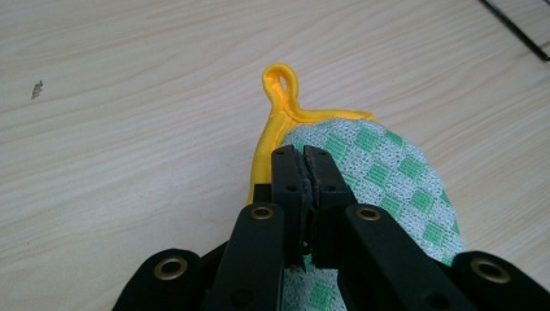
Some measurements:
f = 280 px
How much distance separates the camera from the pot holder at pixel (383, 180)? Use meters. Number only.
0.134
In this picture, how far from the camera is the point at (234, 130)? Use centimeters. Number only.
20.2
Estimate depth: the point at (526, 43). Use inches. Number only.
10.5
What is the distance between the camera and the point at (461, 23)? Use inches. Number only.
10.6
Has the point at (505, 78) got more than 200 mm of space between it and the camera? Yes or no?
Yes
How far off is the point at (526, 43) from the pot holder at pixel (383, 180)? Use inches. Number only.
10.1
